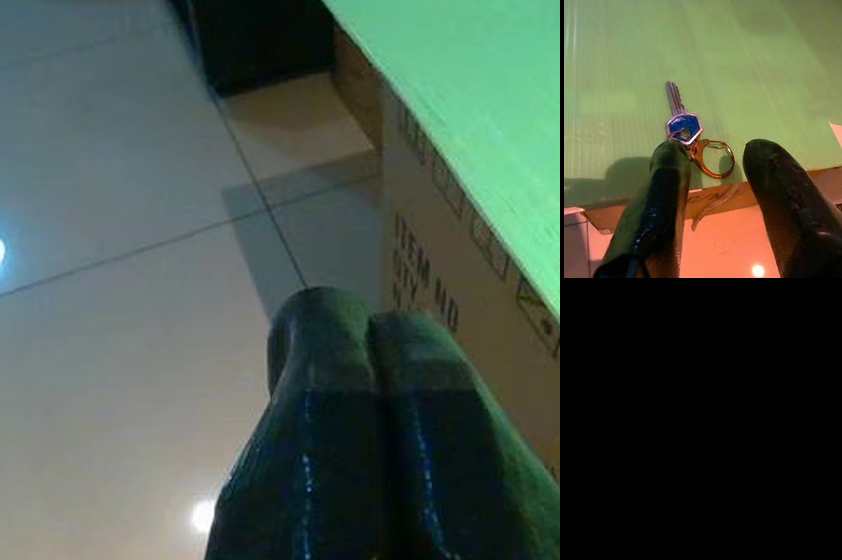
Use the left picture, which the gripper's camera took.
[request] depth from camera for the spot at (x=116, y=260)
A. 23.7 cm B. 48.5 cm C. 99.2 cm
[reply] C
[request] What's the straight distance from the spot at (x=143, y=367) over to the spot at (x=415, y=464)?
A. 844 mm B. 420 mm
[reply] A
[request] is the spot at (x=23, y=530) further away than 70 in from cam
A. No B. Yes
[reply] A
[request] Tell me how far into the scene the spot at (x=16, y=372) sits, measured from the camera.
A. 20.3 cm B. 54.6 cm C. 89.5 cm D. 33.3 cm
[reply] C
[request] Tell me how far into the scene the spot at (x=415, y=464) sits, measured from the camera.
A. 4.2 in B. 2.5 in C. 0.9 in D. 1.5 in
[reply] B
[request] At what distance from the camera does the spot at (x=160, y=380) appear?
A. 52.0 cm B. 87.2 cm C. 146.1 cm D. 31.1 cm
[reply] B
